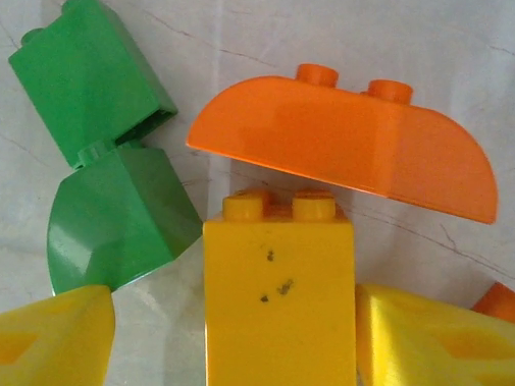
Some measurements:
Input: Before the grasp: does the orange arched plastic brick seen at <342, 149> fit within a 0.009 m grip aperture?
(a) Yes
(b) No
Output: (b) No
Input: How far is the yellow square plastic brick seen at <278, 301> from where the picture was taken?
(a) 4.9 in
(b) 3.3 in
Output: (b) 3.3 in
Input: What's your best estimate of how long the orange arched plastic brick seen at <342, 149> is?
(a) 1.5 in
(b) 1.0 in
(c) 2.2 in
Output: (c) 2.2 in
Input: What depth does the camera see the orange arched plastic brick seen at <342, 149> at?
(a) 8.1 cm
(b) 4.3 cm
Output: (a) 8.1 cm
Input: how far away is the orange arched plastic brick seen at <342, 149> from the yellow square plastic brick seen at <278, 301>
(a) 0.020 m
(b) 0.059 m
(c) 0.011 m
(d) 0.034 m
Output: (d) 0.034 m
